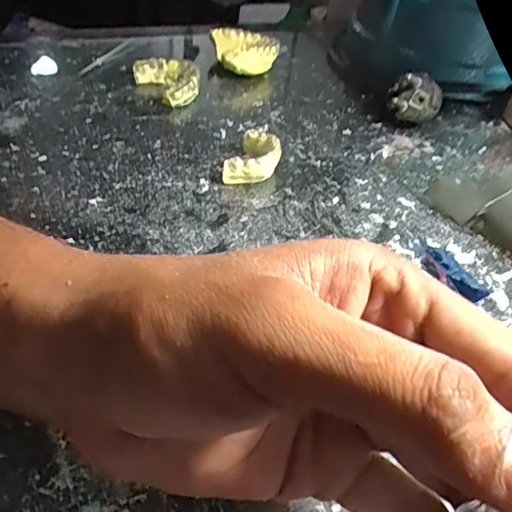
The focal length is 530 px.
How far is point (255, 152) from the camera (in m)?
0.32
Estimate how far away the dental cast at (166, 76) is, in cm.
40.1
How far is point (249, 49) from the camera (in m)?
0.44
